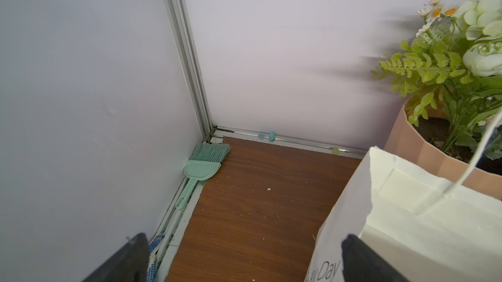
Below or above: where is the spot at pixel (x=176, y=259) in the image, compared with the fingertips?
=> The spot at pixel (x=176, y=259) appears below the fingertips in the image.
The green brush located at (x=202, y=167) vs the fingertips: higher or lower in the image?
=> In the image, the green brush located at (x=202, y=167) appears higher than the fingertips.
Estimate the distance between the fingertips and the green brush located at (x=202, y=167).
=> Estimated at 449 millimetres.
